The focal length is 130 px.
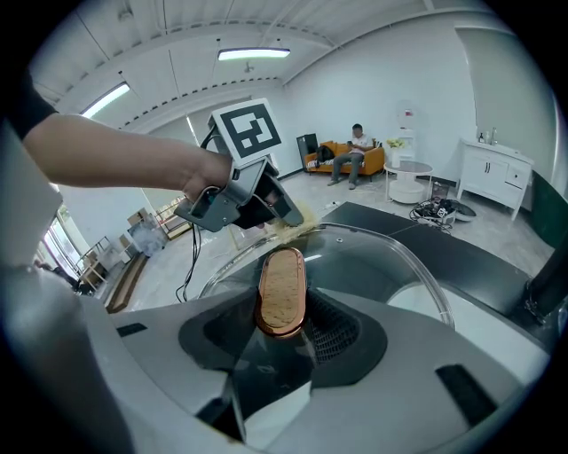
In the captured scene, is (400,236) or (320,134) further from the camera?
(320,134)

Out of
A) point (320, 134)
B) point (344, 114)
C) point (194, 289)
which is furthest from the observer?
point (320, 134)

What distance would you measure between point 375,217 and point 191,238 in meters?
2.90

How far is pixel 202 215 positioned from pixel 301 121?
13.568ft

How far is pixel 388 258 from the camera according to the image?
14.9 cm

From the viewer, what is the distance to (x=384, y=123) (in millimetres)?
1671

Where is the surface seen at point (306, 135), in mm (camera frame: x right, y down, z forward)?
(568, -2238, 2952)

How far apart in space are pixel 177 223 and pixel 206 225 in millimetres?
3549

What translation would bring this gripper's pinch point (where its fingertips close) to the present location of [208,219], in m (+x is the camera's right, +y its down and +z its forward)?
(-0.087, -0.060, 0.047)

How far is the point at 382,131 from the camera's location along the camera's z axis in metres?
1.78

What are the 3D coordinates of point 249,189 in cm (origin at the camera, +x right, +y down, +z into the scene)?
(-3.8, -4.0, 14.4)

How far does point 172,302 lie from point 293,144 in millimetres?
4267

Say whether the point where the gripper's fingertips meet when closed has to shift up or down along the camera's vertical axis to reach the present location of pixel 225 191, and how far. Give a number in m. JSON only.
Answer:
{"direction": "up", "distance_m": 0.091}

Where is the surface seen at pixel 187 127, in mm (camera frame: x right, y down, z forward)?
(-2253, -2302, 2330)

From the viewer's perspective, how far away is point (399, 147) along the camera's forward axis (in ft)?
3.46

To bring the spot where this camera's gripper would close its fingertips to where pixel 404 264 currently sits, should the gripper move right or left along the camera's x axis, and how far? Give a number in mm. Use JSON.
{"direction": "right", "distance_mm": 160}

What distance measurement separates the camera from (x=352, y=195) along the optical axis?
1832mm

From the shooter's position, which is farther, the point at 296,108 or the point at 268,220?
the point at 296,108

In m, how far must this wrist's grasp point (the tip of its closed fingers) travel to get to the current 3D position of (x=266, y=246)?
0.14

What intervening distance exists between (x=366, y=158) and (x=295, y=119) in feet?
8.52

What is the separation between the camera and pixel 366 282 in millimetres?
141

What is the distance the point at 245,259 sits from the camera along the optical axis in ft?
0.75

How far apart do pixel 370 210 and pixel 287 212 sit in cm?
19.2

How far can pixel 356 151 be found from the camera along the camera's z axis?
2004 millimetres

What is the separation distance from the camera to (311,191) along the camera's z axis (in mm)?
2358

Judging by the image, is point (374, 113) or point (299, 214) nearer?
point (299, 214)

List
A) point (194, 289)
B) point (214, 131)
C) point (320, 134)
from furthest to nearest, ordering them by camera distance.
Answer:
point (320, 134)
point (194, 289)
point (214, 131)
